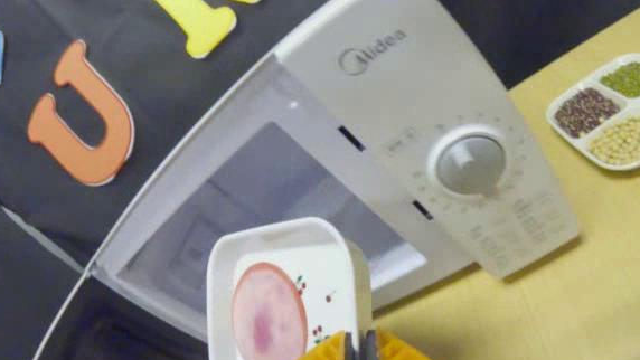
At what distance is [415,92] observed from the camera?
0.542ft

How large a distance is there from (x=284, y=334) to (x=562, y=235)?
8.19 inches

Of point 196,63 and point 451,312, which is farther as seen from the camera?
point 196,63

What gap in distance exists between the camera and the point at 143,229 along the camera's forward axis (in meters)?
0.288

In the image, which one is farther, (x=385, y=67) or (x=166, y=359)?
(x=166, y=359)

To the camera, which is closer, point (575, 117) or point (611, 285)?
point (611, 285)

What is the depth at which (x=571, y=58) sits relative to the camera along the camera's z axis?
0.393 m

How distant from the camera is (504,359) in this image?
0.663 ft

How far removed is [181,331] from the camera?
0.335 metres

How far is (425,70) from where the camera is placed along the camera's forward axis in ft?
0.520

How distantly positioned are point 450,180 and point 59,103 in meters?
0.844

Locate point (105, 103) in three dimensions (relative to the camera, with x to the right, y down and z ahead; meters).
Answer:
(-0.456, -0.187, 0.645)

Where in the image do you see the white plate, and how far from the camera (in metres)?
(316, 258), 0.196 metres

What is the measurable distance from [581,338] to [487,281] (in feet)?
0.365

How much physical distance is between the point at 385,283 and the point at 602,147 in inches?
9.93

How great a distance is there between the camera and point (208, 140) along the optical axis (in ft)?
0.746

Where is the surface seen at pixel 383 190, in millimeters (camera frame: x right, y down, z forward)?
(43, 8, 240)

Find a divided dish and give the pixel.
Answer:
[630,110]

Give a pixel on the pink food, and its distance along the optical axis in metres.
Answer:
(269, 320), 0.205 metres

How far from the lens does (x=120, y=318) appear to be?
0.299 m
